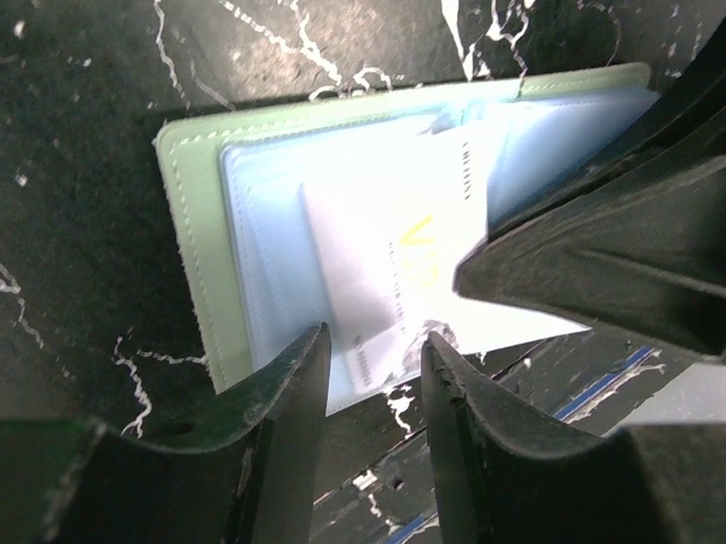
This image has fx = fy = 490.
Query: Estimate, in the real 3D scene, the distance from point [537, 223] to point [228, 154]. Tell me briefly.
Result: approx 0.089 metres
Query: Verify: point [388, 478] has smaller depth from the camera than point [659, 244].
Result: Nope
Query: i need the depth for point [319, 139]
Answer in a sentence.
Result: Point [319, 139] sits about 0.121 metres away.
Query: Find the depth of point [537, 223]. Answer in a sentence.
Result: It's 0.144 metres away.
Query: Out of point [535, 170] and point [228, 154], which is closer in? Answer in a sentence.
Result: The nearer one is point [228, 154].
